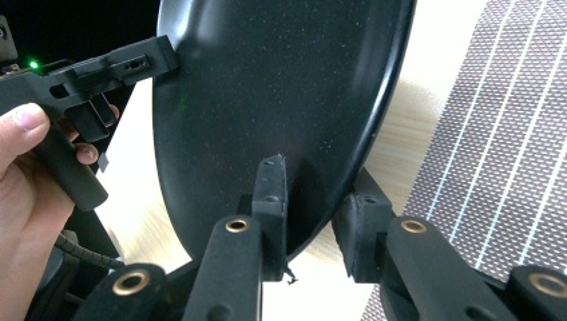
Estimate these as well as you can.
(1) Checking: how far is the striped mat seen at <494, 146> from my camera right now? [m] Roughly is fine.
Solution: 0.14 m.
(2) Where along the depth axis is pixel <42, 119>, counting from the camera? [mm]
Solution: 170 mm.
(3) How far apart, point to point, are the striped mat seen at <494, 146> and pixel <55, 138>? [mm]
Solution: 275 mm.
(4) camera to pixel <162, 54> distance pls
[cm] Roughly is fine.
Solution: 20 cm.
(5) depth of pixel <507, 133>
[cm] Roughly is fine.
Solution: 14 cm.
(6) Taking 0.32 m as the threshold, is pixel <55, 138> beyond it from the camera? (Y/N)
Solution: N.
